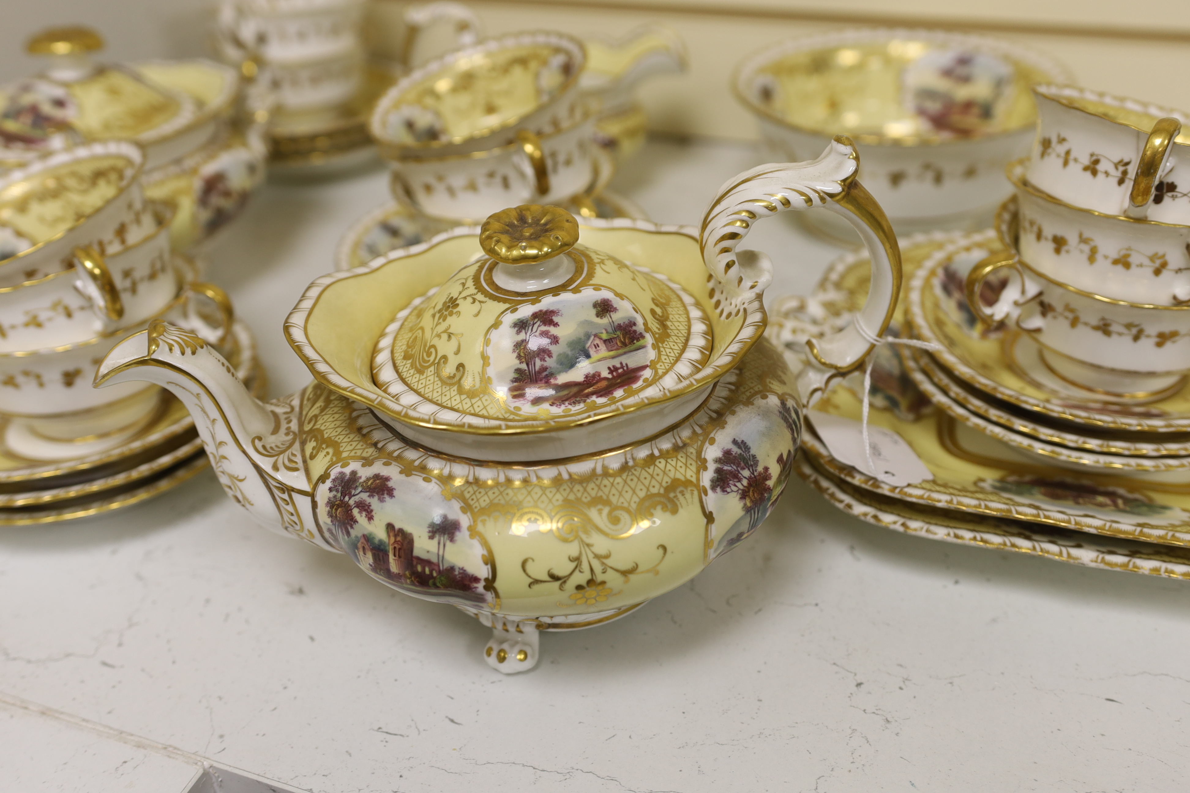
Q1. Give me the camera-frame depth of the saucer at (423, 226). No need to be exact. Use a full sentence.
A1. The z-distance from the camera to the saucer at (423, 226) is 60 cm.

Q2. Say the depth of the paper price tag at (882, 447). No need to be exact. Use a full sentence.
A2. Relative to the camera, the paper price tag at (882, 447) sits at a depth of 47 cm.

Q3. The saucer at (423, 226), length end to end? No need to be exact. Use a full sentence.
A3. The span of the saucer at (423, 226) along its longest direction is 15 cm.

